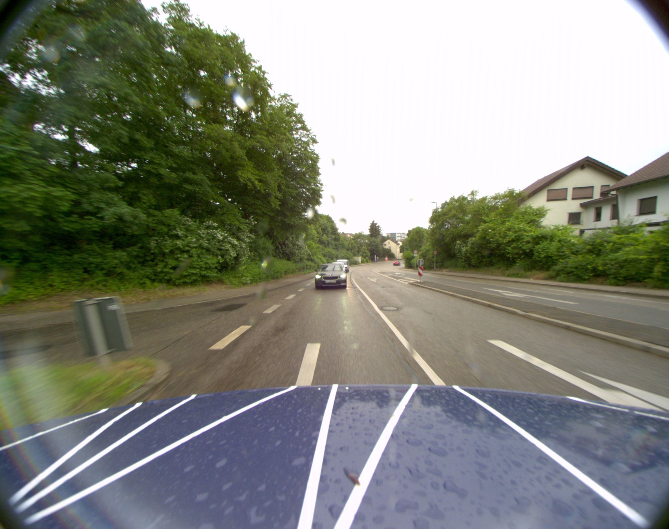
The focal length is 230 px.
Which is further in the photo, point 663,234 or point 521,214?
point 521,214

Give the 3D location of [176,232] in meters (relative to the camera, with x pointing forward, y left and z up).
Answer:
(11.28, 7.66, 1.65)

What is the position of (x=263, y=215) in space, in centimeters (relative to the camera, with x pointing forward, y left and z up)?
(1961, 607, 430)

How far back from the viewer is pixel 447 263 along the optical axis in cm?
3237

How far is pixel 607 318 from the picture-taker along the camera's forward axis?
6276mm

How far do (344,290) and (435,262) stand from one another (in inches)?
1070

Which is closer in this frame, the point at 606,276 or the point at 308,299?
the point at 308,299

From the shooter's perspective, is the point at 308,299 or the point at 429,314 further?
the point at 308,299

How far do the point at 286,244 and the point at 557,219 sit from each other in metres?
32.4

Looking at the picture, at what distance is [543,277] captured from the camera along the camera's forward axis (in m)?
16.6

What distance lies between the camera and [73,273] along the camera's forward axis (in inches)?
342

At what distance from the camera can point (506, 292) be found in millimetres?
11529

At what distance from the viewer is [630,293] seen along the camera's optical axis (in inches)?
411

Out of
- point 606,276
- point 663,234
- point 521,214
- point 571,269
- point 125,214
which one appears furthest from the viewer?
point 521,214

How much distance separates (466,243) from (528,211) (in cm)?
711

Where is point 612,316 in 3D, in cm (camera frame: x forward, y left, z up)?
(654, -770, -136)

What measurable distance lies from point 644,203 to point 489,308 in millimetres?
24644

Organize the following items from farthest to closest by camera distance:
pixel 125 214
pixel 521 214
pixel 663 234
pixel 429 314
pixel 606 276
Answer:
pixel 521 214 > pixel 606 276 > pixel 663 234 > pixel 125 214 > pixel 429 314

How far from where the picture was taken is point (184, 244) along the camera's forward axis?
11207mm

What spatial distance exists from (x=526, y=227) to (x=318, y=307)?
798 inches

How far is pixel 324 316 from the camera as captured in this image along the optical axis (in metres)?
7.29

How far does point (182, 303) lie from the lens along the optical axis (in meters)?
9.94

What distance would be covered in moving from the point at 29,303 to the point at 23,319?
954 millimetres
